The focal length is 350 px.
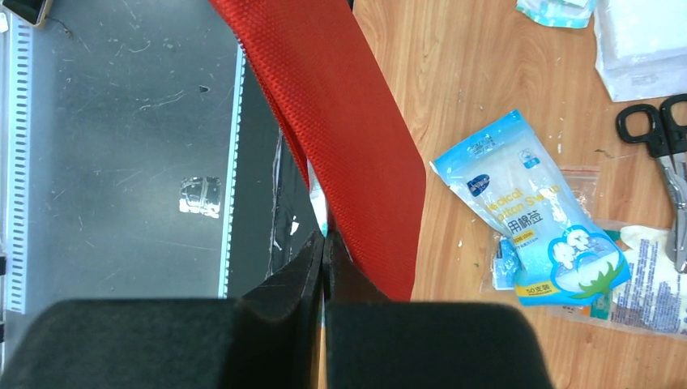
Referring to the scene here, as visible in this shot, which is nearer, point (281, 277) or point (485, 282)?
point (281, 277)

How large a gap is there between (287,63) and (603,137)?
0.330 meters

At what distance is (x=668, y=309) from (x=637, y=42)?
22.3 centimetres

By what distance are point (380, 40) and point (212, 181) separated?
25.0 cm

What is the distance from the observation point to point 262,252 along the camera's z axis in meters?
0.405

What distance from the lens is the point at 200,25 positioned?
1.350 feet

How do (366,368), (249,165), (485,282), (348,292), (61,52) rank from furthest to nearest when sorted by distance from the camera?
(61,52), (249,165), (485,282), (348,292), (366,368)

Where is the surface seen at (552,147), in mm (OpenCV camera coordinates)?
(195, -42, 318)

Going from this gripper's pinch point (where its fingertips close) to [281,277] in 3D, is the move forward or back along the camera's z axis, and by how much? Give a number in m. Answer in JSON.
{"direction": "back", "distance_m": 0.057}

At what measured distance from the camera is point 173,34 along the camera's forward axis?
42.3 centimetres

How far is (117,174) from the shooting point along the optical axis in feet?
1.511

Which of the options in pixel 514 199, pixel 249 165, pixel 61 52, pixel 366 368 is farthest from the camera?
pixel 61 52

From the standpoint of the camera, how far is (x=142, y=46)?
1.433ft

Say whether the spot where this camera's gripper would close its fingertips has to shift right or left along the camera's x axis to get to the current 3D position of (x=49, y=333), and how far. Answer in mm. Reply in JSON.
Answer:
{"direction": "left", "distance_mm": 21}

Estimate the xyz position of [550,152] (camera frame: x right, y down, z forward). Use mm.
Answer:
(194, -37, 318)

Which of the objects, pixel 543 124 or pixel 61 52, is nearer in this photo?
pixel 543 124

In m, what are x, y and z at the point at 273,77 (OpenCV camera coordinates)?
(-0.017, -0.029, 0.087)

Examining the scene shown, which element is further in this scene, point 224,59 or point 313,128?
point 224,59

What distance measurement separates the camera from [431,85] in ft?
1.132

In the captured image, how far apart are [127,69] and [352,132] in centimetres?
45.2

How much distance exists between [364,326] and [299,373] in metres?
0.035

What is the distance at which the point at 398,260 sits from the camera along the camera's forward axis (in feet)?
0.481

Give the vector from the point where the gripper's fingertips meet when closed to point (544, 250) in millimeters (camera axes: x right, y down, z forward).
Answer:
(175, 28, 137)

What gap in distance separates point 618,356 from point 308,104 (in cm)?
38.0

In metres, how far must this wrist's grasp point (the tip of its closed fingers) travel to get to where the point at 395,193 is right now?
0.036

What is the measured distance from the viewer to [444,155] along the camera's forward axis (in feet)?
1.075

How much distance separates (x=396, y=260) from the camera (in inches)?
5.66
